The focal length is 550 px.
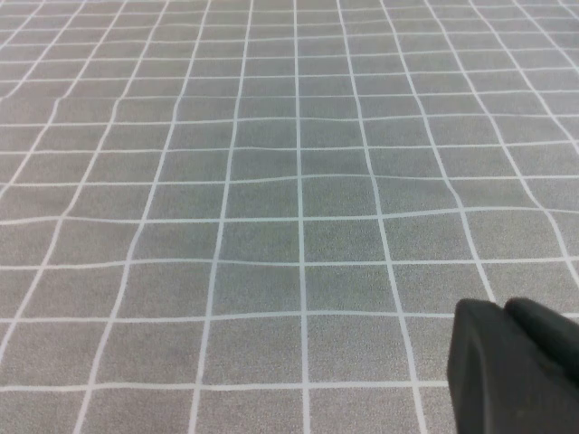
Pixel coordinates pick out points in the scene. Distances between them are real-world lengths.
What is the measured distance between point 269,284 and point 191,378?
62mm

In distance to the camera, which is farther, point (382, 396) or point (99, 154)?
point (99, 154)

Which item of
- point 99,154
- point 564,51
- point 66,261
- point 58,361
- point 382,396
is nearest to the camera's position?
point 382,396

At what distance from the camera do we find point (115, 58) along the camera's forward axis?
0.504m

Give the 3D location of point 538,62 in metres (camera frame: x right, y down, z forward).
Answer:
(0.193, -0.125, 0.434)

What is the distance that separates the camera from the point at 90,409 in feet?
0.794

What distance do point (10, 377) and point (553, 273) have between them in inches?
10.34

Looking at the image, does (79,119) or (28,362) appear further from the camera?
(79,119)

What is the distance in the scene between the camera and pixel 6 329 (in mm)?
281

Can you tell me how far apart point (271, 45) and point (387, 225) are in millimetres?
262

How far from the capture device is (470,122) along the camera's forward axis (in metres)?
0.379

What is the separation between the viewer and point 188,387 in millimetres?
244

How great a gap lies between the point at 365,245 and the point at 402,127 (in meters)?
0.122

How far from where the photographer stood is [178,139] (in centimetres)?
39.5

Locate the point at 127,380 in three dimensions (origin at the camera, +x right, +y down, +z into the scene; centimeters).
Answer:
(-7.4, 7.1, 25.0)

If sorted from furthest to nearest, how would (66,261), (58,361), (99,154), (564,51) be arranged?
1. (564,51)
2. (99,154)
3. (66,261)
4. (58,361)

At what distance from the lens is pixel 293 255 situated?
0.972 feet

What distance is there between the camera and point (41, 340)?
0.898 ft

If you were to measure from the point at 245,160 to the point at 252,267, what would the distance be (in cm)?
10.0

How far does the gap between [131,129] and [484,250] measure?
10.41 inches

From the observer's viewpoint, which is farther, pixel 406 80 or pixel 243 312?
pixel 406 80

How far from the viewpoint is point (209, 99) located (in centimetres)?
43.4

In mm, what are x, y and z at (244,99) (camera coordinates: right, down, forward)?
(-37, -96, 430)
